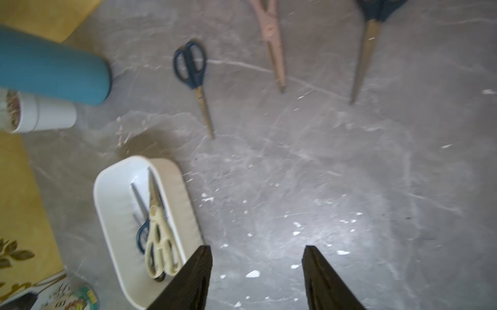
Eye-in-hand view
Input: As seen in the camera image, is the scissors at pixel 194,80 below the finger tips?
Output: no
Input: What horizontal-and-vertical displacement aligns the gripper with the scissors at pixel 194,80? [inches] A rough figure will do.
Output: left by 4 inches, up by 2 inches
